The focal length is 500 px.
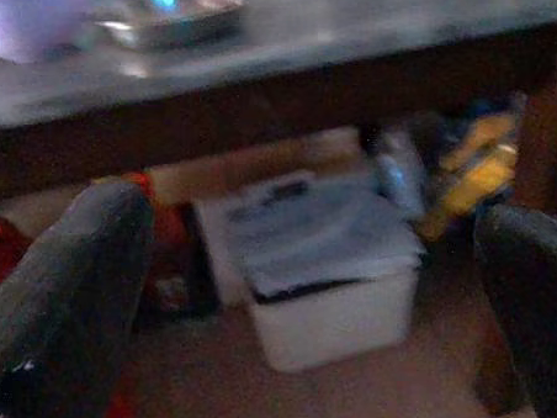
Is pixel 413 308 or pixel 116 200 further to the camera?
pixel 413 308

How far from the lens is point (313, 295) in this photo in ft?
2.875

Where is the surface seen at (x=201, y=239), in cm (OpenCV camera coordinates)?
(-15.8, 6.3, 103.4)

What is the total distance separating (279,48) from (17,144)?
0.712ft

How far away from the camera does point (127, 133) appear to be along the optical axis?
393 mm

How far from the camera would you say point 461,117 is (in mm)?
971

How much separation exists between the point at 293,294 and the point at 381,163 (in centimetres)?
34.3

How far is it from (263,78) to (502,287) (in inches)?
12.91

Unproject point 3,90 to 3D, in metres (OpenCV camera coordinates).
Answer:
(-0.222, -0.095, 0.397)

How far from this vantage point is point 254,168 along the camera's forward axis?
37.91 inches

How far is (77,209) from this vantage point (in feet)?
0.276

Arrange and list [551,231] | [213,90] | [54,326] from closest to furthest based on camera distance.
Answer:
[54,326] < [551,231] < [213,90]

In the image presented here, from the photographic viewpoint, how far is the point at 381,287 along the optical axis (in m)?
0.906

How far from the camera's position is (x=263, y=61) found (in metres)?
0.388

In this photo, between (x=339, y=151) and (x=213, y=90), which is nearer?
(x=213, y=90)

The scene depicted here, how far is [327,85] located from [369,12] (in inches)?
4.31

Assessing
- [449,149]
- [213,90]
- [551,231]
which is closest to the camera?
[551,231]

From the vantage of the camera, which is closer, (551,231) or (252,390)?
(551,231)

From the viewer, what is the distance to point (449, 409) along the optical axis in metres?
0.898

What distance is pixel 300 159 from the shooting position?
3.238 ft

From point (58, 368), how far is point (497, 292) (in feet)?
0.247

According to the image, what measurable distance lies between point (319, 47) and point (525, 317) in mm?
348

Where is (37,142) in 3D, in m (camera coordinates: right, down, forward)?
(-0.184, -0.051, 0.379)
